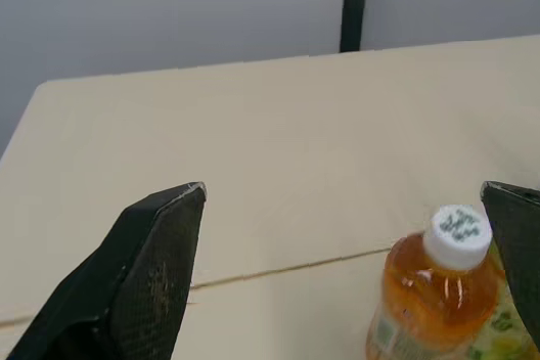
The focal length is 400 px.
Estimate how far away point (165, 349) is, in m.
0.072
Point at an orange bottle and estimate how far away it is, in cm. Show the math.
Location: (439, 282)
Opposite edges: (383, 288), (489, 314)
Apparent size = √((489 - 383)² + (314 - 288)²) = 109 px
Physical size ≈ 5.5 cm
Depth = focal length · physical size / apparent size = 400 · 5.5 / 109 = 20.2 cm
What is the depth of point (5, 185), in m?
0.420
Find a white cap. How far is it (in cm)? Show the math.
Location: (457, 239)
Opposite edges: (445, 267), (471, 208)
Apparent size = √((471 - 445)² + (267 - 208)²) = 64 px
Physical size ≈ 3.2 cm
Depth = focal length · physical size / apparent size = 400 · 3.2 / 64 = 20.0 cm
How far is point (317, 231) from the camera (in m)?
0.384
